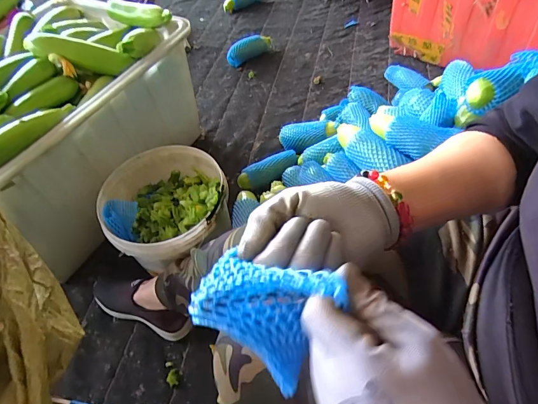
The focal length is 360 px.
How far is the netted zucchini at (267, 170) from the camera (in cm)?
102.7
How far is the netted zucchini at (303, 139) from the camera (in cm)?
104.3
